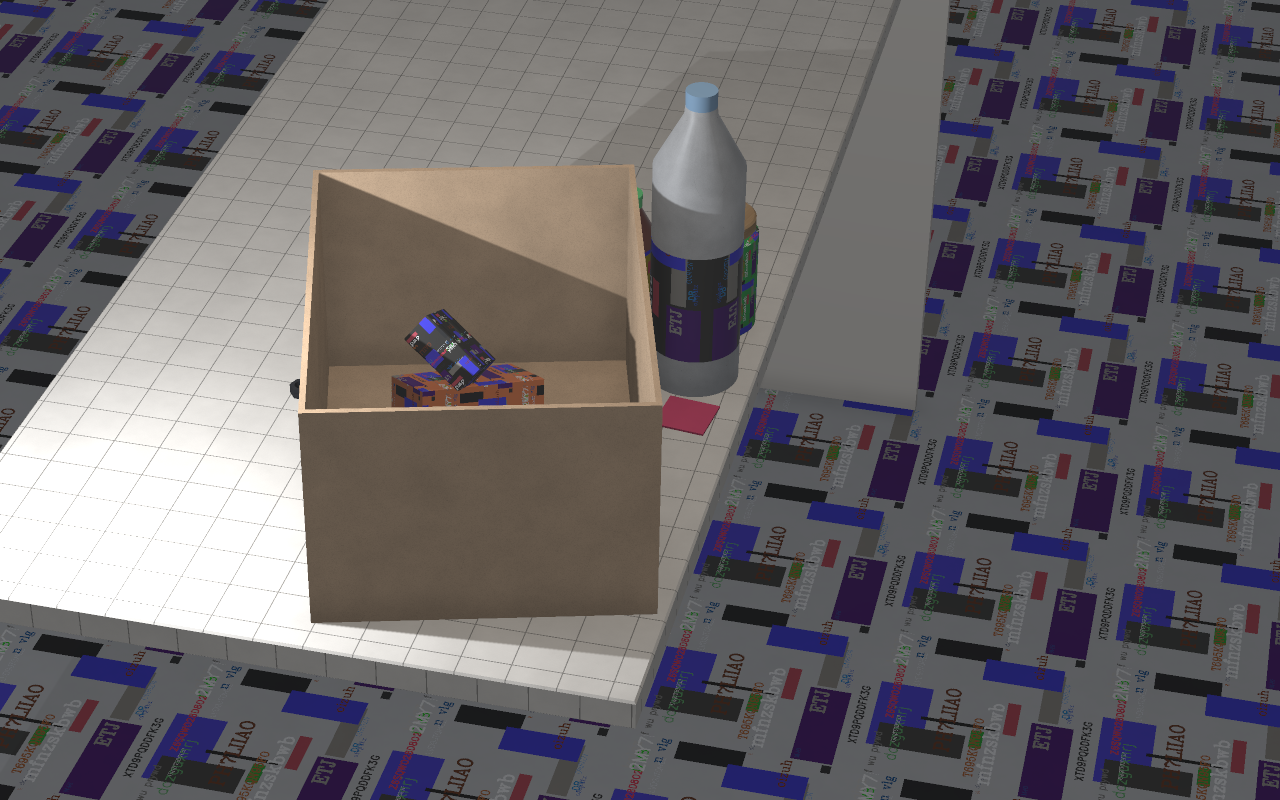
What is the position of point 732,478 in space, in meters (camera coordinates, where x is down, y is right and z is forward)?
(0.116, 0.136, 4.306)

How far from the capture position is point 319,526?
8.089ft

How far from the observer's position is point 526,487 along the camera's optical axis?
2456 mm

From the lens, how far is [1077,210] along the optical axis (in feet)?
16.282

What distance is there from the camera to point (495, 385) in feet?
8.733

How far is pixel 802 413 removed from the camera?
4.448 meters

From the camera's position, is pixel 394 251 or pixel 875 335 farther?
pixel 875 335

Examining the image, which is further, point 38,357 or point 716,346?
point 38,357

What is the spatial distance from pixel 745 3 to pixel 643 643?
4.013 ft

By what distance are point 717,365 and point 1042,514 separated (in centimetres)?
154.1

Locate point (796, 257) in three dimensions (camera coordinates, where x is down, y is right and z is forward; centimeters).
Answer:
(-14.8, 16.2, 303.3)

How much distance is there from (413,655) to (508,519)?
0.469 feet

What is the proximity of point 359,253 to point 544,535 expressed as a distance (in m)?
0.429

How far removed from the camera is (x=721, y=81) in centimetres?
334.9

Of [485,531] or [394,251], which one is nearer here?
[485,531]

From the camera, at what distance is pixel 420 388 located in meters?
2.637

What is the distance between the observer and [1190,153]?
5131 millimetres
